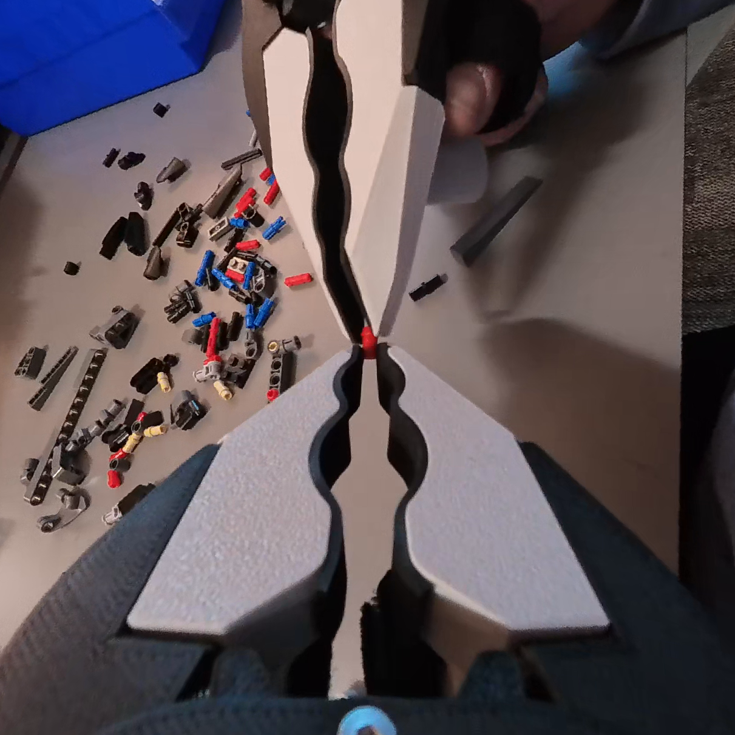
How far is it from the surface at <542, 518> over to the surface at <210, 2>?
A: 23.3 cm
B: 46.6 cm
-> B: 46.6 cm
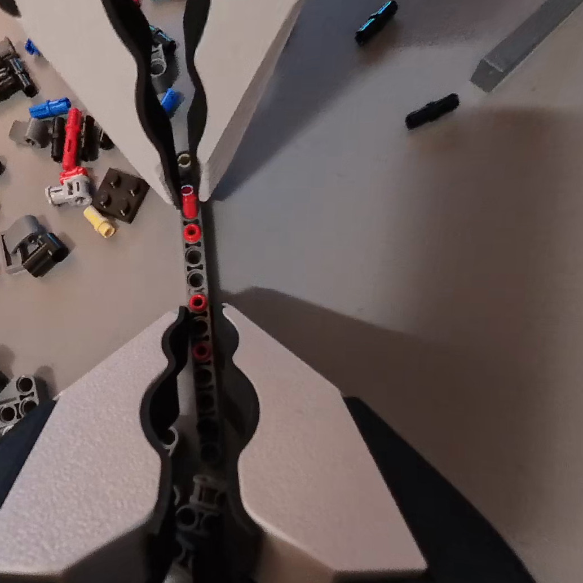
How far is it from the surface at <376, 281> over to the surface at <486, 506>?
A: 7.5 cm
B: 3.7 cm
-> A: 7.5 cm
